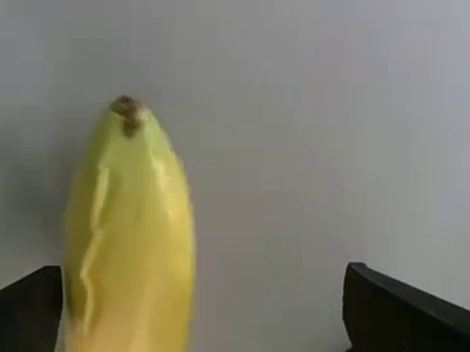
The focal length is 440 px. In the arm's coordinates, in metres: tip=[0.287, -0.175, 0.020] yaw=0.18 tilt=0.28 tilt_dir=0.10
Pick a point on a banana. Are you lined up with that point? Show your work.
Banana: at (126, 285)
Where the gripper would land: (181, 243)
Offset right in the picture ~ -0.022 m
Offset up in the picture ~ 0.007 m, after correcting for the viewing angle (in raw pixels, the point is below the landing spot)
Picture right, in the arm's axes = (cos(yaw), sin(yaw)) = (cos(0.18), sin(0.18)) = (0.984, 0.179)
Picture up, in the arm's axes = (-sin(yaw), cos(yaw)) = (-0.179, 0.984)
Move = offset right * picture right + offset up * picture up = -0.022 * (0.984, 0.179) + 0.007 * (-0.179, 0.984) = (-0.023, 0.003) m
Goal = tip + move = (0.287, -0.175) + (-0.023, 0.003) = (0.264, -0.172) m
Distance to move = sqrt((-0.023)**2 + 0.003**2) = 0.023 m
Lined up (within 0.02 m)? 0.023 >= 0.02, so no
